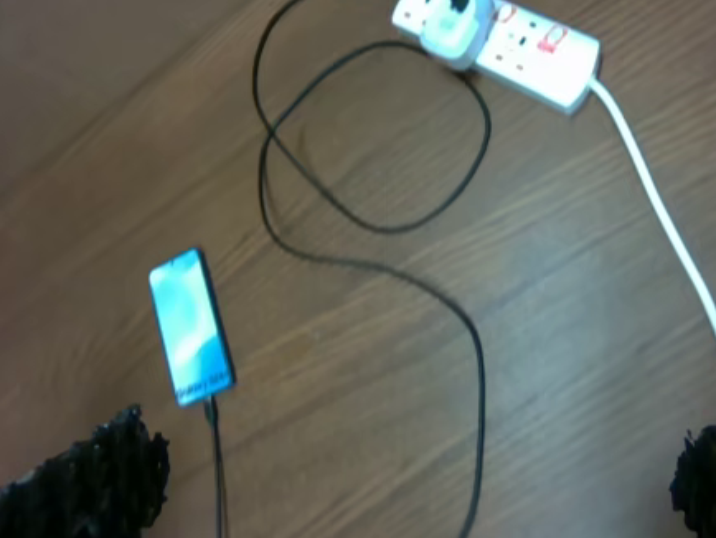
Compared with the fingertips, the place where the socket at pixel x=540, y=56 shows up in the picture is higher.
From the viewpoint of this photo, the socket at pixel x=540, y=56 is 0.472 meters away.
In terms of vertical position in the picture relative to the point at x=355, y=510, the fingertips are further up.
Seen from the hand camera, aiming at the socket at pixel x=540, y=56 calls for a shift up.
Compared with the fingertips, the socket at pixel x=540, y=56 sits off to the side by 0.091 meters right.
